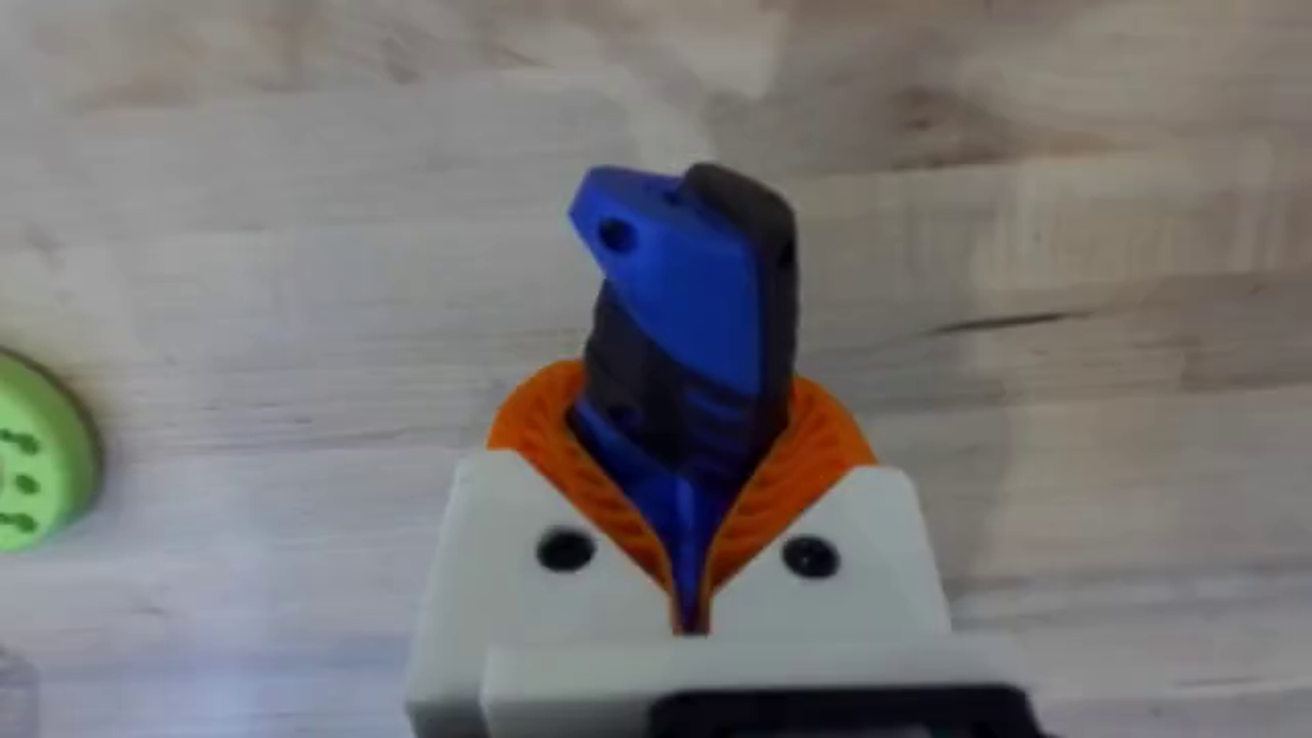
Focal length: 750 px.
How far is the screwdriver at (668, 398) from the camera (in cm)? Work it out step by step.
Physical span ≈ 5.0 cm
Endpoints: (576, 399), (789, 397)
Apparent span = √((789 − 576)² + (399 − 397)²) = 213 px
Depth = focal length × physical span / apparent span = 750 × 5.0 / 213 = 17.6 cm
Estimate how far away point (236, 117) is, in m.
0.263
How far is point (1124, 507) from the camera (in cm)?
30.2
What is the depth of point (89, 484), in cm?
30.7
